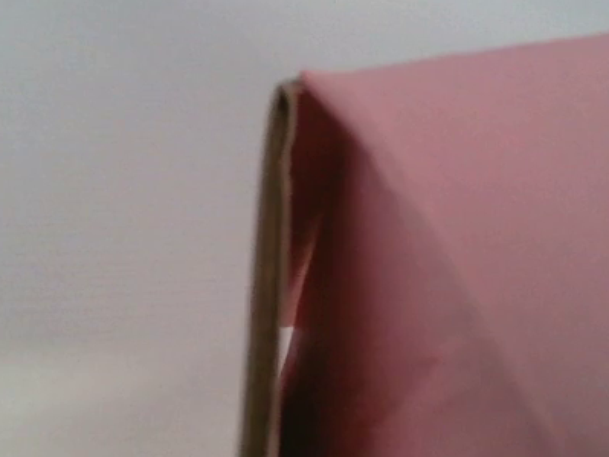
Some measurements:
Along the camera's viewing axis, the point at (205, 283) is 26.5 cm out.
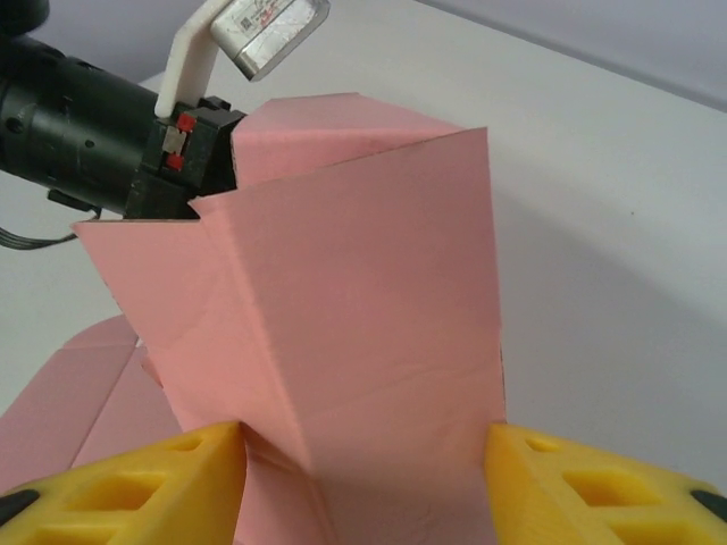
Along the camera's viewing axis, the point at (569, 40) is 53.5 cm out.
